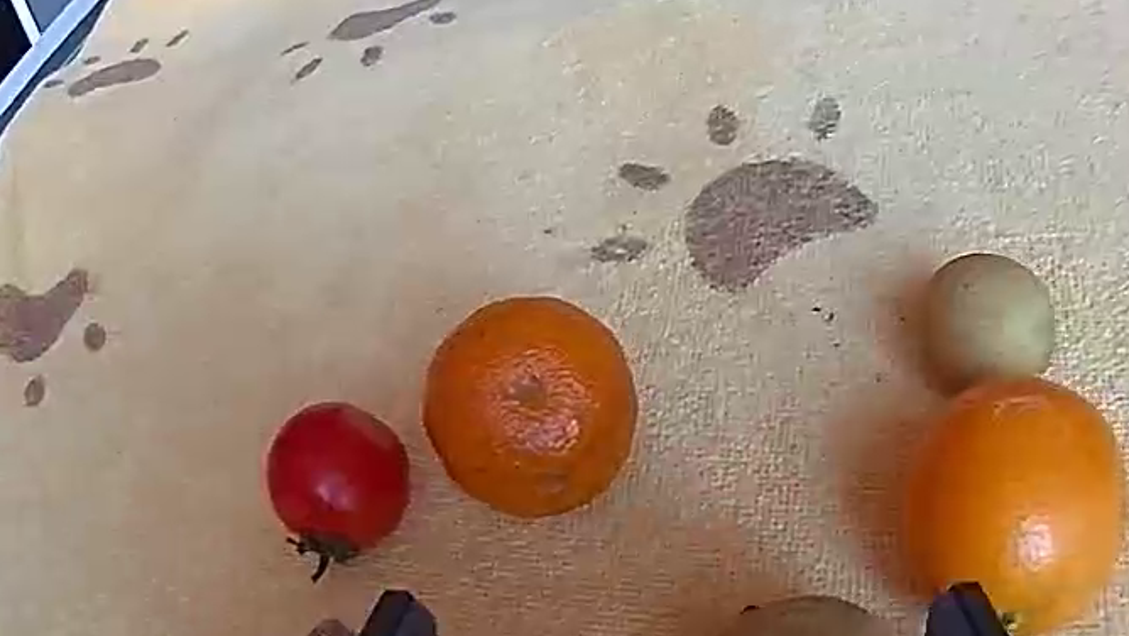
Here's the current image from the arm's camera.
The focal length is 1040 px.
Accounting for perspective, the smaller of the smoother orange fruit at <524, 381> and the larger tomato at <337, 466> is the larger tomato.
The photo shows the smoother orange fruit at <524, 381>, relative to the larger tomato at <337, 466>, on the right.
